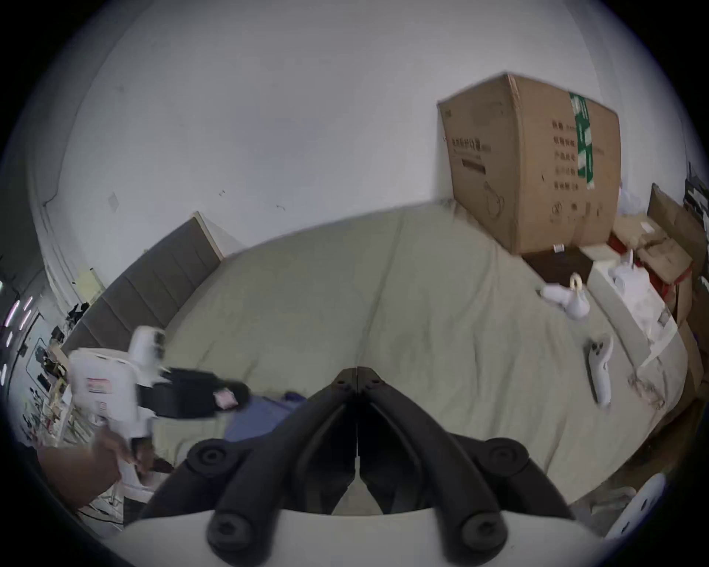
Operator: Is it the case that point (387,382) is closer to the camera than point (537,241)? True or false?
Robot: True.
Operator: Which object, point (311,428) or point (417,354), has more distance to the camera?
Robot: point (417,354)
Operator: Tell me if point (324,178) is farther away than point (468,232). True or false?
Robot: True.
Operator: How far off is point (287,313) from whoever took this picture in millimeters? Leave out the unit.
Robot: 568
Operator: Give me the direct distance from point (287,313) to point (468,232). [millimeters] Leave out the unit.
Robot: 648
